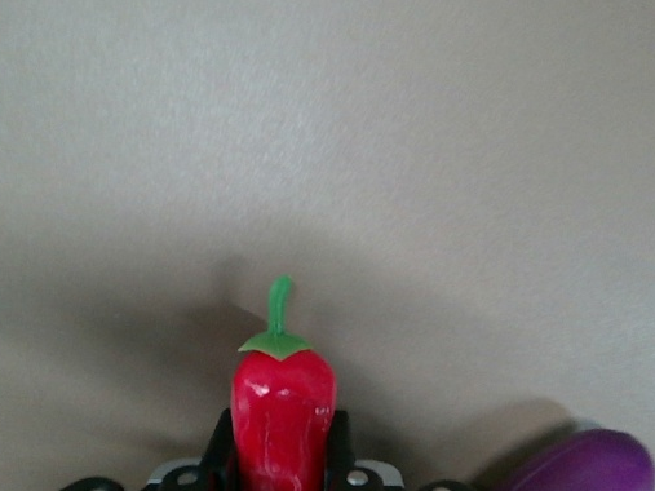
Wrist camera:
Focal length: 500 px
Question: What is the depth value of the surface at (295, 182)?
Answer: Close to 6.2 inches.

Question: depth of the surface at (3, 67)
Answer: I'd say 5.5 inches.

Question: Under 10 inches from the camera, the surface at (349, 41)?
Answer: Yes.

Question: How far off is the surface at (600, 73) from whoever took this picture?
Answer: Roughly 6.7 inches from the viewpoint.

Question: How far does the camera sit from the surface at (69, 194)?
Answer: About 5.8 inches.

